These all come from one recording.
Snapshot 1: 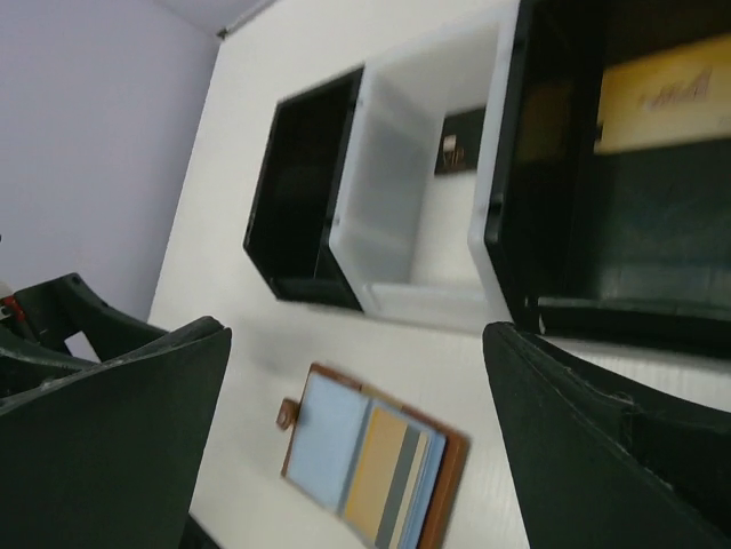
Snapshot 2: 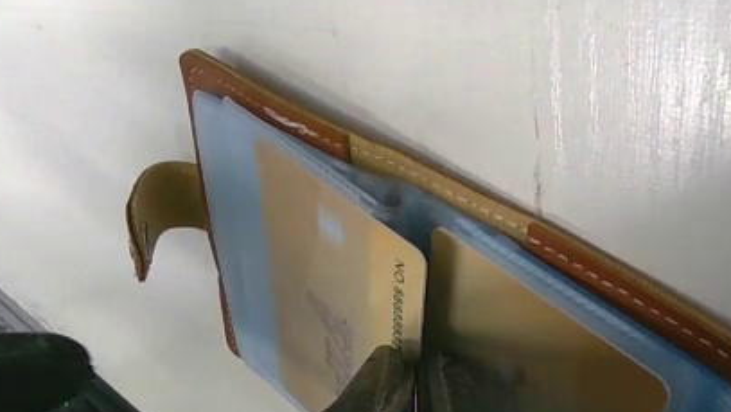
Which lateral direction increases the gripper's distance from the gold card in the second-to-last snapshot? left
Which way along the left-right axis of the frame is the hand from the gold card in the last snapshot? left
